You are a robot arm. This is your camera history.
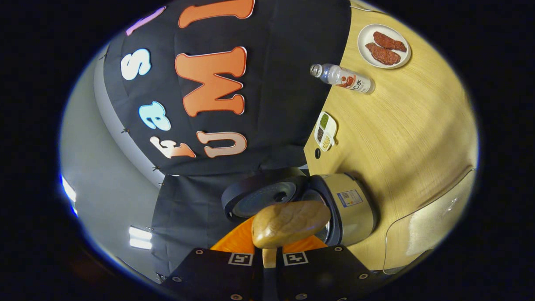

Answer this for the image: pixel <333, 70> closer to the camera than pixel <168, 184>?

Yes.

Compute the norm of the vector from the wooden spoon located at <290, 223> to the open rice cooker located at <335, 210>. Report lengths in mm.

About 227mm.

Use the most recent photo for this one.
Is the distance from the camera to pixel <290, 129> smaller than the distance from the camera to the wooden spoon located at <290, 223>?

No.

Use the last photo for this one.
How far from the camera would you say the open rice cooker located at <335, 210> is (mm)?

About 247mm.

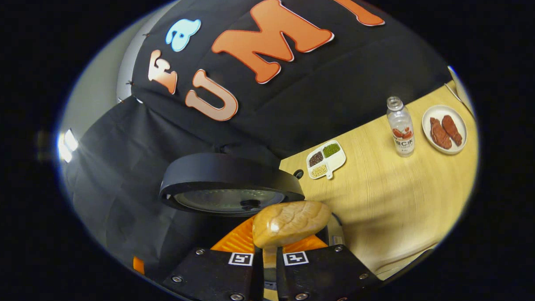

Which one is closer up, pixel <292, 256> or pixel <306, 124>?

Pixel <292, 256>.

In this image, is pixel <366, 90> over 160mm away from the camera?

Yes.

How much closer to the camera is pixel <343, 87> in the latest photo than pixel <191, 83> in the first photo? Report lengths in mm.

74mm.

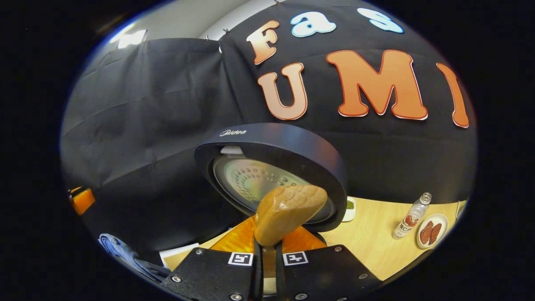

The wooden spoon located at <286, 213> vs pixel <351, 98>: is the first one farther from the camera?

No.

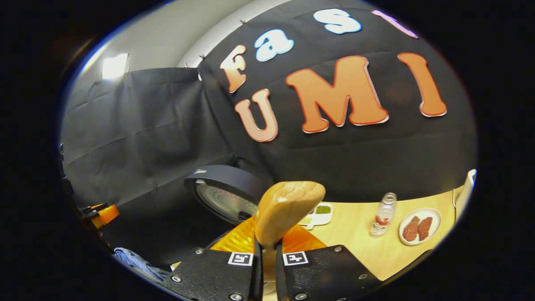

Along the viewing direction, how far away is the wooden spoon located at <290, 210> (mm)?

About 72mm.

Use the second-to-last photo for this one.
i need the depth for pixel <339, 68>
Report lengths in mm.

About 397mm.

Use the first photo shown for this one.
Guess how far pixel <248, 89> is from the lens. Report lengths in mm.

About 550mm.

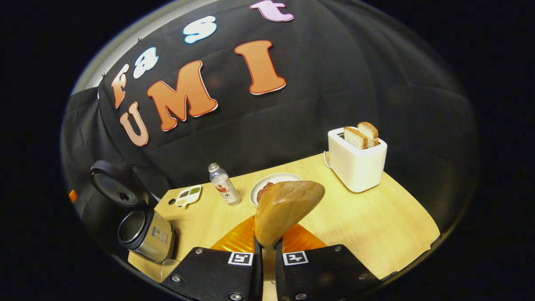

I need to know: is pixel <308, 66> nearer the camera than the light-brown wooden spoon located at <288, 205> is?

No.

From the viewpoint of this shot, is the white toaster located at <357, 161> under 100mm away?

No.

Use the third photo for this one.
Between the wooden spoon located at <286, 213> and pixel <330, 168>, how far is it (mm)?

About 50mm.

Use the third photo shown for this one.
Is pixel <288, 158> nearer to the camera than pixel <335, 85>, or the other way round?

Pixel <288, 158>.

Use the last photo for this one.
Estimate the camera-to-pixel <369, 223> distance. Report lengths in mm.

About 235mm.

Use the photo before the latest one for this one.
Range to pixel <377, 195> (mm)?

About 462mm.

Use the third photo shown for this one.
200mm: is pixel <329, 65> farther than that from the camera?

Yes.

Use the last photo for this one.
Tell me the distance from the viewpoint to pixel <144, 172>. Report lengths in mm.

About 729mm.

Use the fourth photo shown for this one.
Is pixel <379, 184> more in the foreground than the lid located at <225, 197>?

No.

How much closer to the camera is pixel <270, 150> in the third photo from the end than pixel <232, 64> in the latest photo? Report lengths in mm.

383mm.

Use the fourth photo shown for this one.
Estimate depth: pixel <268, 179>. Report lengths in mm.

About 873mm.

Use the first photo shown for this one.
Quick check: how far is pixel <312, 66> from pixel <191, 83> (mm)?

About 487mm.

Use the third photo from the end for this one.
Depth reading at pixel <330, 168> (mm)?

About 96mm.

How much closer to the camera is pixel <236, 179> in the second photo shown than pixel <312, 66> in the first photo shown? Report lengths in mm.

153mm.

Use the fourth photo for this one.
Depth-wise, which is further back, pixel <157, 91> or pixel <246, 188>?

Pixel <157, 91>.

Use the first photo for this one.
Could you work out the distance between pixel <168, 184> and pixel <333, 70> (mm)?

About 1505mm.

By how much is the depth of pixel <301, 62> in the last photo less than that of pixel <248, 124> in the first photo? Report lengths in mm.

230mm.

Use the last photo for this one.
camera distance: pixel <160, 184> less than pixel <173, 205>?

No.

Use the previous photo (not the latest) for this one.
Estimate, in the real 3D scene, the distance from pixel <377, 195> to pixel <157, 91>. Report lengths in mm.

About 1521mm.

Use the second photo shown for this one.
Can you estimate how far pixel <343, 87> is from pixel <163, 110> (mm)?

About 969mm.

